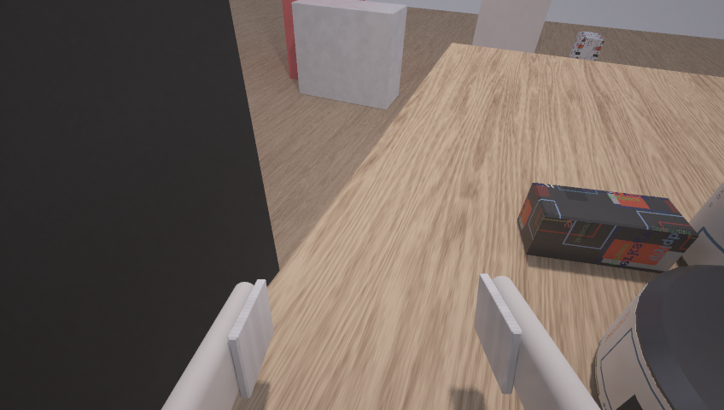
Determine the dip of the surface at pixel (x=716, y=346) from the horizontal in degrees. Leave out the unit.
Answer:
0
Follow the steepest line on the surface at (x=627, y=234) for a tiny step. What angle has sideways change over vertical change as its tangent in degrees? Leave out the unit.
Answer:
0
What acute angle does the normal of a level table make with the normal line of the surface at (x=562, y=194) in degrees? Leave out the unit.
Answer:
0
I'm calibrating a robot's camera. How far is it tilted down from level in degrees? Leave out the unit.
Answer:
39
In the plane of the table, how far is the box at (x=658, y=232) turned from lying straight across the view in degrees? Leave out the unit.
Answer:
10
